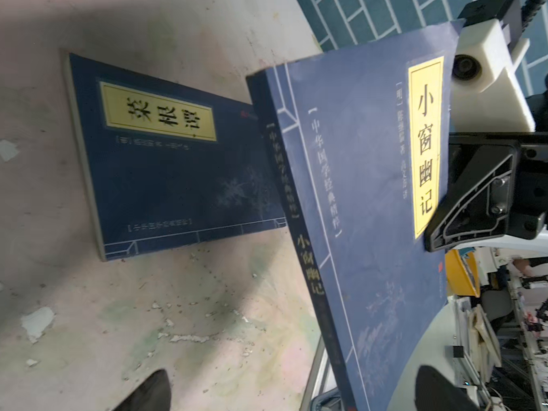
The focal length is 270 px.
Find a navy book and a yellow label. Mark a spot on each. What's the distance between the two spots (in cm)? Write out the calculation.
Navy book: at (171, 146), depth ≈ 22.7 cm
Yellow label: at (136, 111), depth ≈ 21.0 cm
Offset across the image ≈ 2.9 cm
Depth offset = 22.7 - 21.0 = 1.7 cm
Total distance = sqrt(offset across the image^2 + depth offset^2) = sqrt(2.9^2 + 1.7^2) = 3.4 cm
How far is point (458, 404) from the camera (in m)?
0.07
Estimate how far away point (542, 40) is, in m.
0.48
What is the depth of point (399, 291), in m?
0.16
